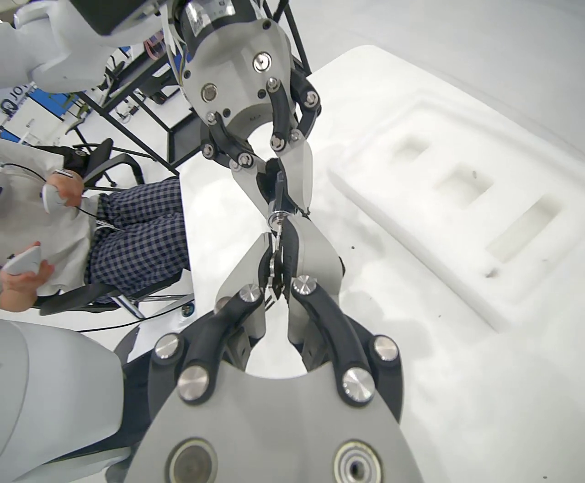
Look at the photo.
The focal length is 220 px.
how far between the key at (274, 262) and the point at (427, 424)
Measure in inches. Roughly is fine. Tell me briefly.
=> About 10 inches apart.
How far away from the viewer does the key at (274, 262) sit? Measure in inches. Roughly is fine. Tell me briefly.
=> Close to 4 inches.
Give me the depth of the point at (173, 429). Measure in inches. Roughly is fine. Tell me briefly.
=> I'd estimate 2 inches.
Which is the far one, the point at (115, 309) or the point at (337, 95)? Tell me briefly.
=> The point at (115, 309) is the more distant one.
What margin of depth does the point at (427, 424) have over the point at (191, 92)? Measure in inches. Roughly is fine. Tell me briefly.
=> About 3 inches further away.
